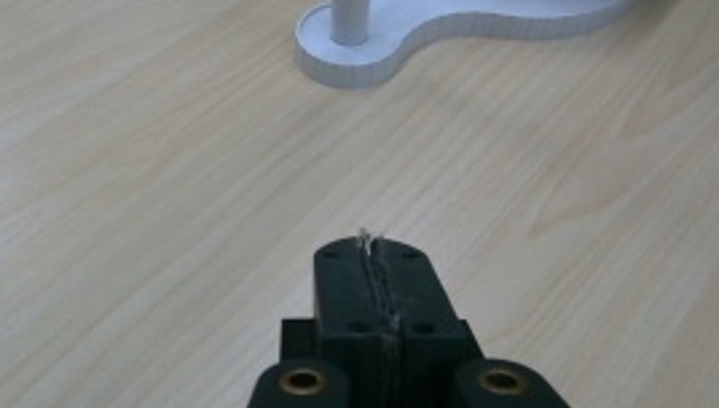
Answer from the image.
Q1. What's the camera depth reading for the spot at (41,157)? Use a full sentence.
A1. Measured from the camera, the spot at (41,157) is 27.7 cm away.

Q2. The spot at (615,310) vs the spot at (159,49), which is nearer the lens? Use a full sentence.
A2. Of the spot at (615,310) and the spot at (159,49), the camera is closer to the spot at (615,310).

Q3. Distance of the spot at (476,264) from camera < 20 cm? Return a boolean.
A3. false

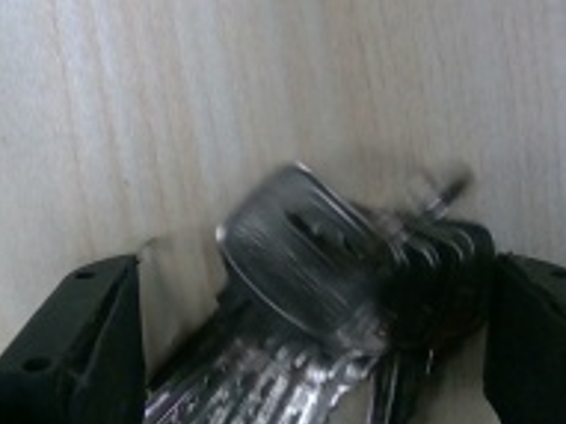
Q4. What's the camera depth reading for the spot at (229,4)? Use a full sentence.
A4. Measured from the camera, the spot at (229,4) is 10.1 cm away.

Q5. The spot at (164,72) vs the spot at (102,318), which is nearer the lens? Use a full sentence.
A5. Of the spot at (164,72) and the spot at (102,318), the camera is closer to the spot at (102,318).

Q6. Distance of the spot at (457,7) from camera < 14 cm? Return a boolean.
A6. true

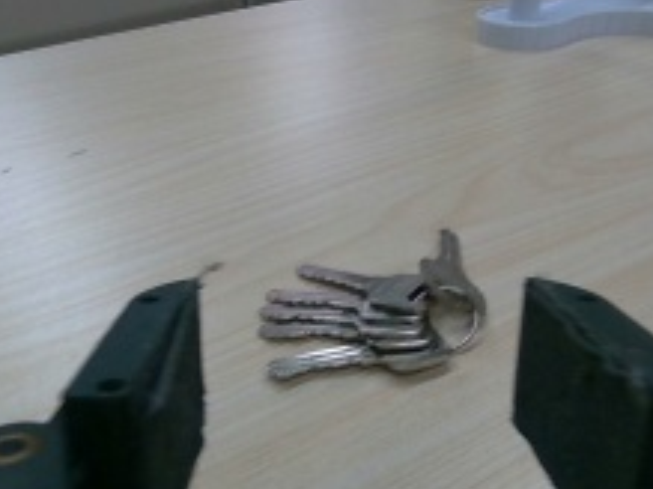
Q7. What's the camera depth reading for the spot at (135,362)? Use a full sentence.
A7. Measured from the camera, the spot at (135,362) is 7.1 cm away.

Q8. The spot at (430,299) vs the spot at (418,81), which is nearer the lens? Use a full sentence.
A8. Of the spot at (430,299) and the spot at (418,81), the camera is closer to the spot at (430,299).

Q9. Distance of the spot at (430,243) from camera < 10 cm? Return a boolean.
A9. false

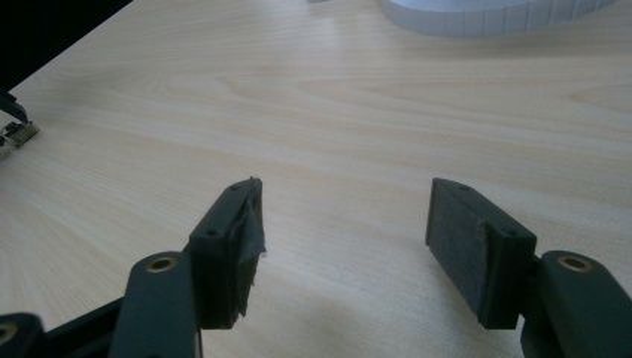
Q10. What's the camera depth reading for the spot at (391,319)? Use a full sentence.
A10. Measured from the camera, the spot at (391,319) is 11.7 cm away.

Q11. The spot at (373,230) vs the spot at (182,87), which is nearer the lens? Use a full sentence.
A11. Of the spot at (373,230) and the spot at (182,87), the camera is closer to the spot at (373,230).

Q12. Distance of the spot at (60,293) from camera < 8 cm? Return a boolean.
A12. false

